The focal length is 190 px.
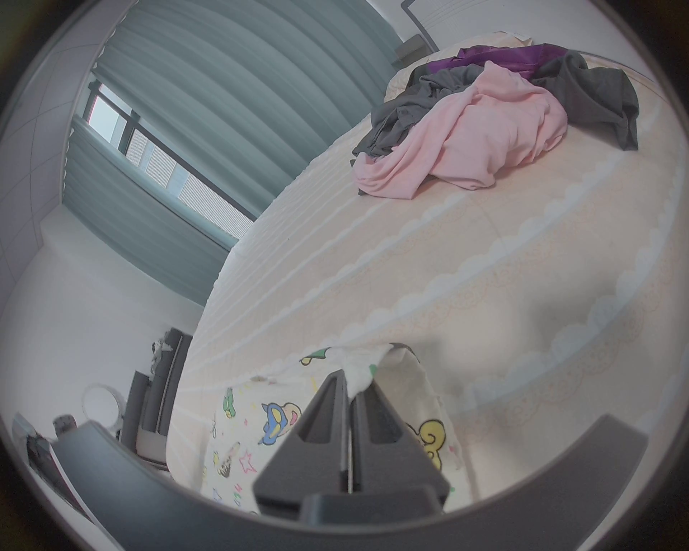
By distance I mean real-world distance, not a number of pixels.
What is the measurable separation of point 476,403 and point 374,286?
0.124 m

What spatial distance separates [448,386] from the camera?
93 millimetres

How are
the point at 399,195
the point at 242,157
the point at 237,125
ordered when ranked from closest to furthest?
the point at 399,195 → the point at 237,125 → the point at 242,157

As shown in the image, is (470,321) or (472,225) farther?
(472,225)

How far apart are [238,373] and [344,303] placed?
0.239 m

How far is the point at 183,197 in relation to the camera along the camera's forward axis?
1.268 metres

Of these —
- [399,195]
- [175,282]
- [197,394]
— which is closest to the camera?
[399,195]

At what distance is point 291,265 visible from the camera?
0.330 metres

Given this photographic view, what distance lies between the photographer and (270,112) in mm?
946

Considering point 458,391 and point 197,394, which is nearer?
point 458,391

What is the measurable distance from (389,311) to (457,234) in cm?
8.8

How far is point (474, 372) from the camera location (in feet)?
0.286

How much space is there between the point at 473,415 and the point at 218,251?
2.055 m

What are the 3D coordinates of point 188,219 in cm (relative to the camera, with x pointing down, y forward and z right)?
(-51.4, 134.5, -140.7)

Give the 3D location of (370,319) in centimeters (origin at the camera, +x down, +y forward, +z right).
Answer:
(3.8, 15.8, 2.3)

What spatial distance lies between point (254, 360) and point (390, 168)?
0.333m

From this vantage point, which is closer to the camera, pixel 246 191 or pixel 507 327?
pixel 507 327

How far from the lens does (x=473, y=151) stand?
0.127 meters

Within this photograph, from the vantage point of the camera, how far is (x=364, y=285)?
0.186 metres

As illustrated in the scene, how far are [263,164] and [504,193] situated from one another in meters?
1.514

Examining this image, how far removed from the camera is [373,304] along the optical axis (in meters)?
0.166

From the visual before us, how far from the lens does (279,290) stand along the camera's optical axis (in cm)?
31.3

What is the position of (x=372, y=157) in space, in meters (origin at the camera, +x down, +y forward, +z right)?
(-0.226, 0.314, 0.054)
